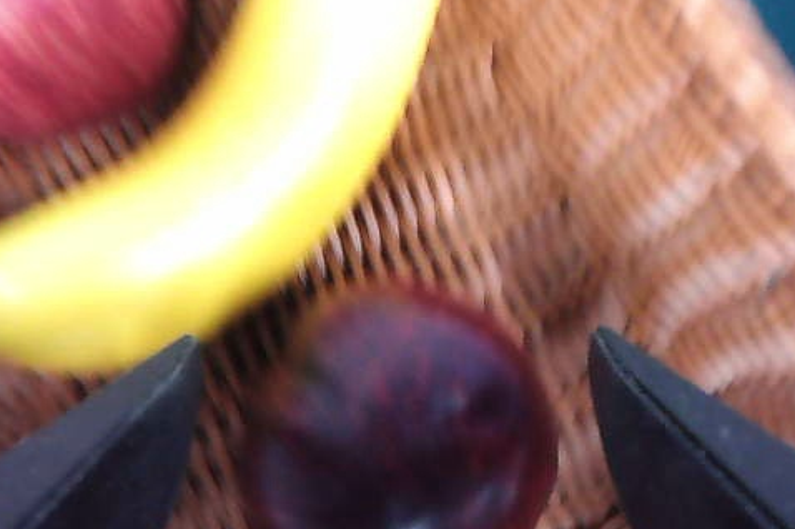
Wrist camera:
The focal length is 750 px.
Suppose the banana gets carried past the plum to its far side. Would it go left or right across the image?
(a) left (b) right
Answer: b
Suppose the robot wants the banana to leave its view as fast as possible. Should it rotate the camera right or left?
(a) right (b) left
Answer: a
If the robot collected items in top-down order as shown in the photo, which of the plum or the banana would be collected later?
(a) the plum (b) the banana
Answer: a
If a printer prints this photo starting from its bottom edge, which of the plum or the banana gets printed first?
(a) the banana (b) the plum
Answer: b
